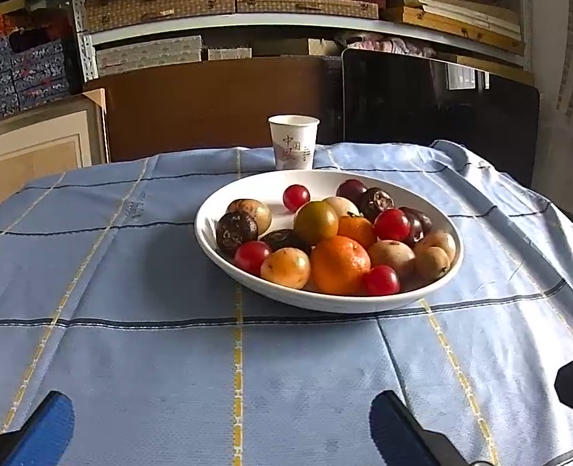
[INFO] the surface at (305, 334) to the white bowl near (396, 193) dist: 23.9 cm.
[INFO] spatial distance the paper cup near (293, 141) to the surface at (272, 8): 95.8 cm.
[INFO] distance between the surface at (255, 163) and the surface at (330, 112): 86.3 cm.
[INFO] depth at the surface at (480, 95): 129.1 cm.
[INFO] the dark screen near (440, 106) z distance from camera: 129.1 cm.
